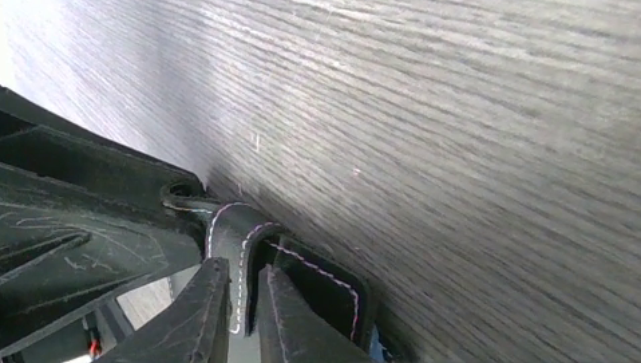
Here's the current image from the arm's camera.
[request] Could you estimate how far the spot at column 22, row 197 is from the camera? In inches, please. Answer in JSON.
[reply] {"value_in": 5.9}
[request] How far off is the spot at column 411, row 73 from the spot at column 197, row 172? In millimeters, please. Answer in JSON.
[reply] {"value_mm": 115}
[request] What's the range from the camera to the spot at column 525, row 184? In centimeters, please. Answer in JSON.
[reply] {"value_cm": 9.5}
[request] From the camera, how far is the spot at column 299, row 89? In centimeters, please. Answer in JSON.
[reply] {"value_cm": 14.1}
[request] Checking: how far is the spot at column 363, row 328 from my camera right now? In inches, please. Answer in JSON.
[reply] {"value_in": 5.0}
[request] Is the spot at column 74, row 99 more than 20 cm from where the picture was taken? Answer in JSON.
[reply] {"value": true}
